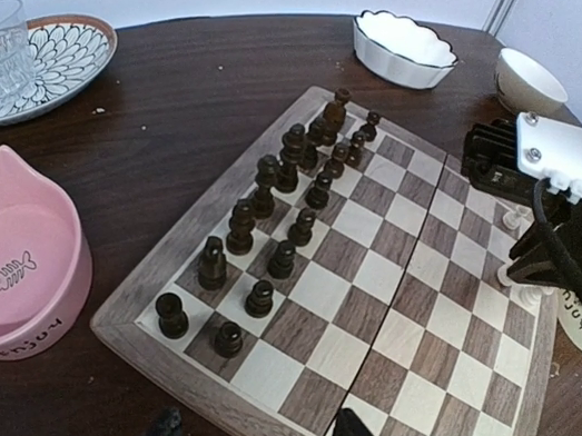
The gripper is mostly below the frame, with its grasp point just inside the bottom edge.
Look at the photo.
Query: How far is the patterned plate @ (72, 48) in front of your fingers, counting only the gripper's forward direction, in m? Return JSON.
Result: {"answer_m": 0.357}
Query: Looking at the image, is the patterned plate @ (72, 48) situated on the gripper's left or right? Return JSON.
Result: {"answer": "left"}
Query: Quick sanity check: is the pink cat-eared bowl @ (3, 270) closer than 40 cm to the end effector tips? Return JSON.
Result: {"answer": true}
